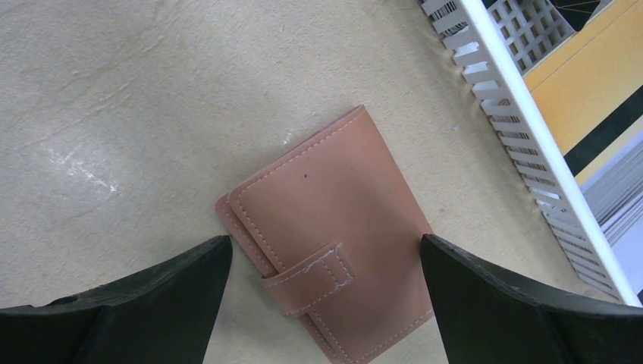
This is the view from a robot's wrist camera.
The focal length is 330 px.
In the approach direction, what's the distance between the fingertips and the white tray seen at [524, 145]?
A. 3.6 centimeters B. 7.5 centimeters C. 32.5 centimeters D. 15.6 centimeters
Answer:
A. 3.6 centimeters
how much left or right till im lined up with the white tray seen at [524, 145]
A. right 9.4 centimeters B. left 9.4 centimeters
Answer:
A. right 9.4 centimeters
